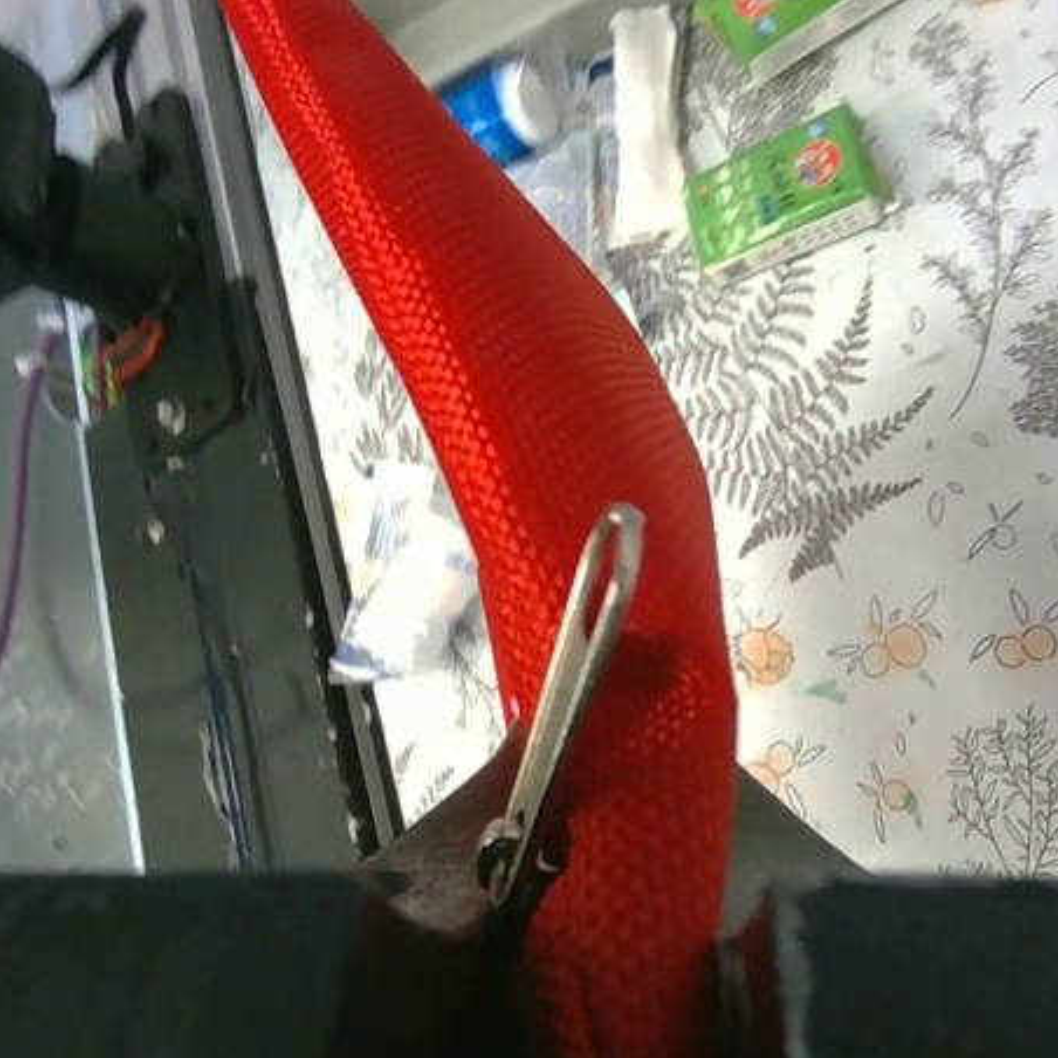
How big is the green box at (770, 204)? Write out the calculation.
Actual size ≈ 5.9 cm
Opposite edges: (694, 240), (869, 160)
Apparent size = √((869 - 694)² + (240 - 160)²) = 192 px
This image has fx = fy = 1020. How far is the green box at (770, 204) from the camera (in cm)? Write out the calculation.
Distance = focal length × actual size / apparent size = 1020 × 5.9 / 192 = 31.3 cm
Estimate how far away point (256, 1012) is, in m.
0.031
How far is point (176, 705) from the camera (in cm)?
44.6
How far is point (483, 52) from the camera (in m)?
0.390
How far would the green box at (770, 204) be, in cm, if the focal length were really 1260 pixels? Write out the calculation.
Distance = focal length × actual size / apparent size = 1260 × 5.9 / 192 = 38.7 cm
